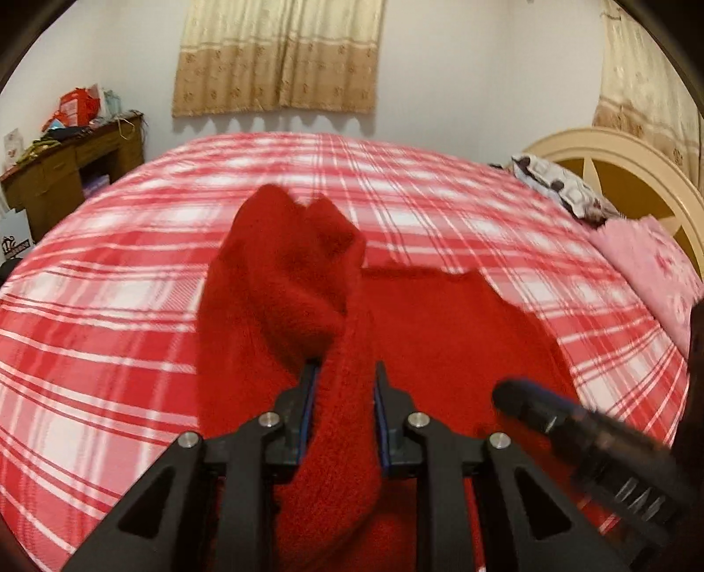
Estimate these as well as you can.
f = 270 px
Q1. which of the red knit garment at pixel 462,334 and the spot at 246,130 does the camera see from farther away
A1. spot at 246,130

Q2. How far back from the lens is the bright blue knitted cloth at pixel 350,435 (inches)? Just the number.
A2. can't see any bright blue knitted cloth

